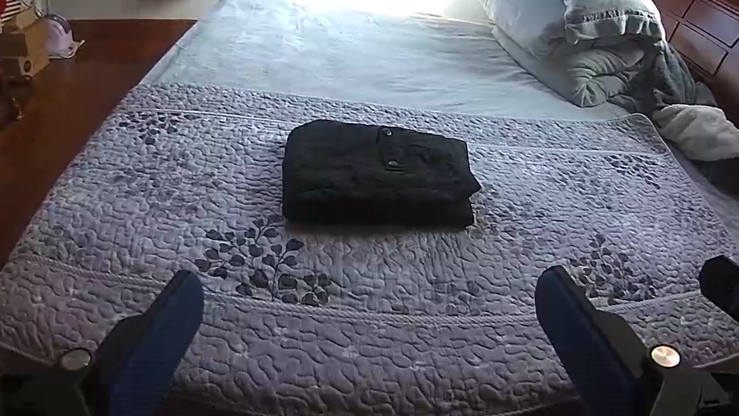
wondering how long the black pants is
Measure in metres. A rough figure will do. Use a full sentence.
The estimate for the length of the black pants is 0.33 m.

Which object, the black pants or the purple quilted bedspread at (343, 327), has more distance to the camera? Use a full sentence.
Seen from the camera, of the black pants and the purple quilted bedspread the further one is the black pants.

